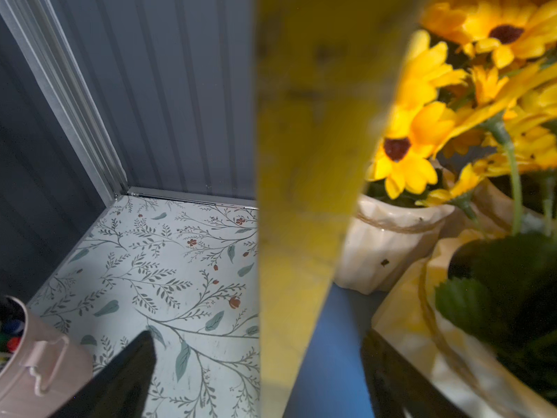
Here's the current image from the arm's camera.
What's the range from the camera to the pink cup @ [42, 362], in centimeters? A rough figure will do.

Maybe 18 cm.

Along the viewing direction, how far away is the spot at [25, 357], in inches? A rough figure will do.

Close to 7 in.

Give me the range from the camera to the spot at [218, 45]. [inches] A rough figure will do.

I'd say 12 in.

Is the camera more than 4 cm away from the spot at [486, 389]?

yes

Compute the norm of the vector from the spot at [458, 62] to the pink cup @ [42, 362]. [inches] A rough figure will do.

Looks like 13 in.

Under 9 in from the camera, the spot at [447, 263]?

yes

